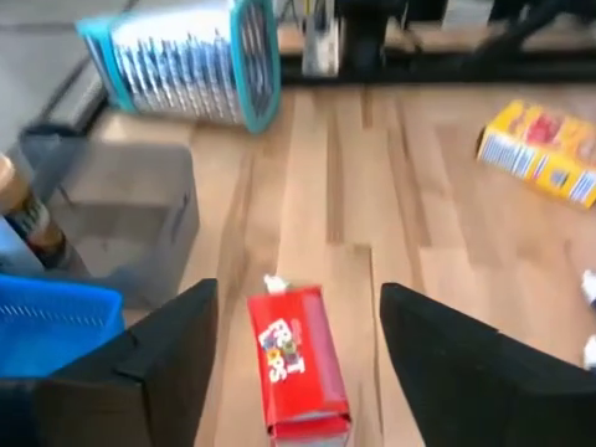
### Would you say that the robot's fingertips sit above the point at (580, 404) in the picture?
yes

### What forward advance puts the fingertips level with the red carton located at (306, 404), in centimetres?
4.4 centimetres

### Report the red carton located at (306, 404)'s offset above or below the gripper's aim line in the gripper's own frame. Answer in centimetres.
down by 7.9 centimetres

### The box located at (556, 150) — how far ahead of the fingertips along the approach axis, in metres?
0.297 metres

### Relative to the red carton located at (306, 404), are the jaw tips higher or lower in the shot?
higher

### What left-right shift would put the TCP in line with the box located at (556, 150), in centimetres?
right by 27.6 centimetres

